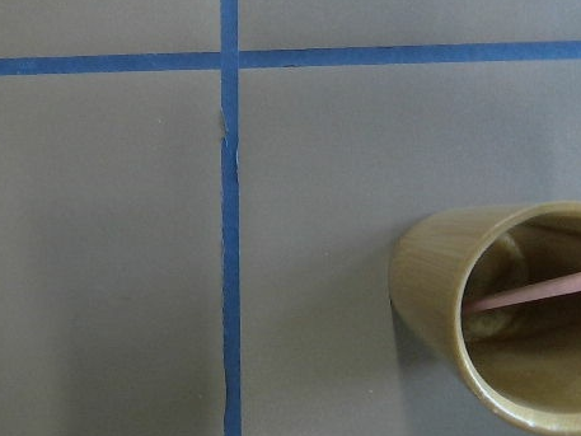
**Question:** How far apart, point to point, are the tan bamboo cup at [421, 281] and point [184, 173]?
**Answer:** 6.0 inches.

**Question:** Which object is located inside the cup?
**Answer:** A thin pink stick-like object

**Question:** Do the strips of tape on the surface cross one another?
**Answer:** Yes, the two strips of tape cross one another.

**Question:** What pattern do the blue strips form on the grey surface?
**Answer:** A cross of intersecting lines

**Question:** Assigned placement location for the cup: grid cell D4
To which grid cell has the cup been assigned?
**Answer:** Grid cell D4

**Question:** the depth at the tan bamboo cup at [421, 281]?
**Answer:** 10.3 inches.

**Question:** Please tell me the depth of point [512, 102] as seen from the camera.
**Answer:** 13.5 inches.

